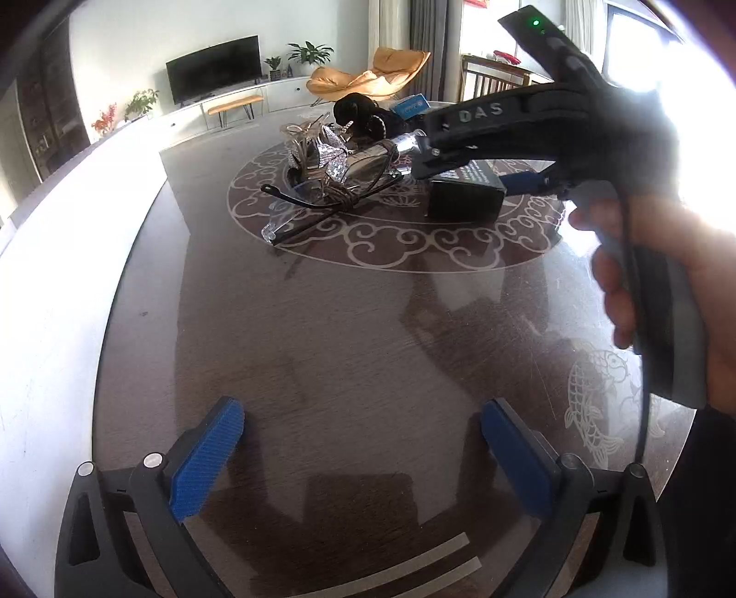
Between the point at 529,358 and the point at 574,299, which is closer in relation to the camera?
the point at 529,358

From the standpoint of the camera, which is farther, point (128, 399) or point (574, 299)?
point (574, 299)

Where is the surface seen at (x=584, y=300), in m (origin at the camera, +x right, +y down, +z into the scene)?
(0.163, -0.013, 0.159)

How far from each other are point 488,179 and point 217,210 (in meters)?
0.229

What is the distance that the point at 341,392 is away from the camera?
124 mm

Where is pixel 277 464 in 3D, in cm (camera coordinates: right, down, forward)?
(-3.5, 6.1, 10.4)

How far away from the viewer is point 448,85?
1.758 meters

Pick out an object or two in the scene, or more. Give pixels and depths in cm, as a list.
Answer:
- glittery bow (334,154): 20.1 cm
- black box (462,198): 18.1 cm

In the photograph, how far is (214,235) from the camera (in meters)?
0.199

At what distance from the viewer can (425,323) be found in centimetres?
14.7

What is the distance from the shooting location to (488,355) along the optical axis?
0.444 feet

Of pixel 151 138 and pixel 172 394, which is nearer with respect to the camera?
pixel 172 394

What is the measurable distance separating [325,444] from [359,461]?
0.016 metres

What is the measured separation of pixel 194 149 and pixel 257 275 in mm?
391

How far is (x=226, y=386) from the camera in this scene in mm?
124

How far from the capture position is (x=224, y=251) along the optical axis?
0.611ft

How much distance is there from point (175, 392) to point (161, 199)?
10.25 inches

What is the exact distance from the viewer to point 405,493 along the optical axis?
0.321ft
